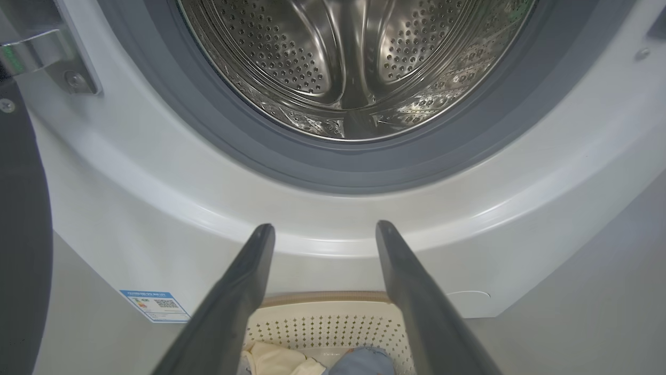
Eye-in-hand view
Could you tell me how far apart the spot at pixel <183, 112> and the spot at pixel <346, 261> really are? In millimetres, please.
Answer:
218 millimetres
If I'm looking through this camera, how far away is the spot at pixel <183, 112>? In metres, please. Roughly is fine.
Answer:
0.19 metres
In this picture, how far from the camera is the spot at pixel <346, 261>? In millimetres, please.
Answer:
301 millimetres
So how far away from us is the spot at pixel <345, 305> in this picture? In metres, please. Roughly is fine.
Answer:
0.35 metres
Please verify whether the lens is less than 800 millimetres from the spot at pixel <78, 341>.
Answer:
yes
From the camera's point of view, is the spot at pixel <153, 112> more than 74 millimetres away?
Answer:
yes
